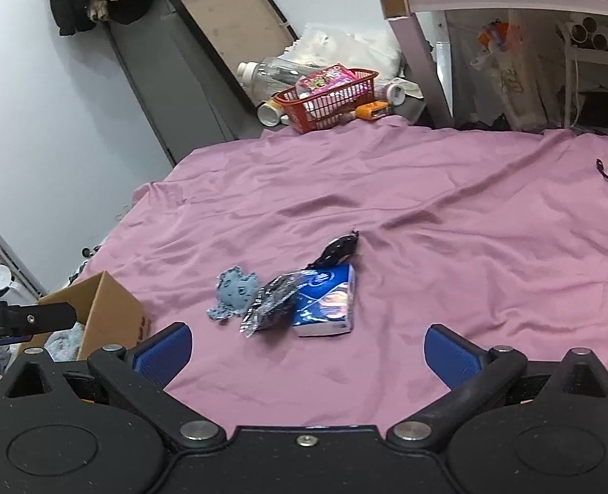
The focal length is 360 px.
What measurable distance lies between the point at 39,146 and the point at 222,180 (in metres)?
1.147

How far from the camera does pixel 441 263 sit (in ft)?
1.143

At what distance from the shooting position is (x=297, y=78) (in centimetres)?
82.2

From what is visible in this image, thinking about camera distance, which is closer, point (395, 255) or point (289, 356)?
point (289, 356)

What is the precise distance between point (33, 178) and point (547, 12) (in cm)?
184.2

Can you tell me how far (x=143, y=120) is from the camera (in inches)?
63.73

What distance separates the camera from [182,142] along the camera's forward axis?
167.2 centimetres

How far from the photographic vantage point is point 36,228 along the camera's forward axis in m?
1.226

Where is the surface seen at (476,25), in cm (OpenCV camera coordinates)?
(43.2, -55.2, 71.0)

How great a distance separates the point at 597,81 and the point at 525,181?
647 mm

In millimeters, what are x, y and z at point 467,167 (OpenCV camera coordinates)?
(217, -104, 440)

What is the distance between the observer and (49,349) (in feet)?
1.177

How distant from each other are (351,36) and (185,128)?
3.212 feet

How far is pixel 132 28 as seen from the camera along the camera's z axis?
49.40 inches

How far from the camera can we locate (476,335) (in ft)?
0.917

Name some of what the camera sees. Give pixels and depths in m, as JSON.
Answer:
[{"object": "blue tissue pack", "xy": [326, 302], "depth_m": 0.330}, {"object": "cardboard box", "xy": [112, 302], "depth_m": 0.381}]

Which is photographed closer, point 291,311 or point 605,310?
point 605,310

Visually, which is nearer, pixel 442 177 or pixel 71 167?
pixel 442 177
